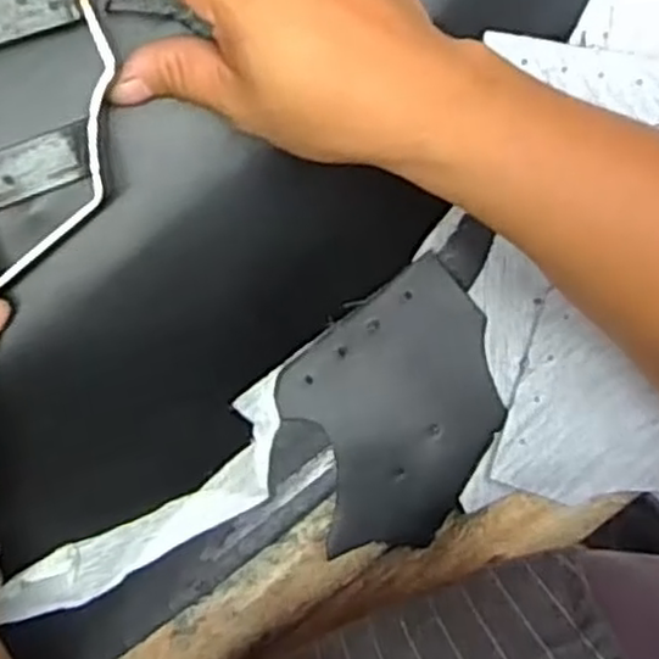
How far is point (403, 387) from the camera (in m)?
0.402
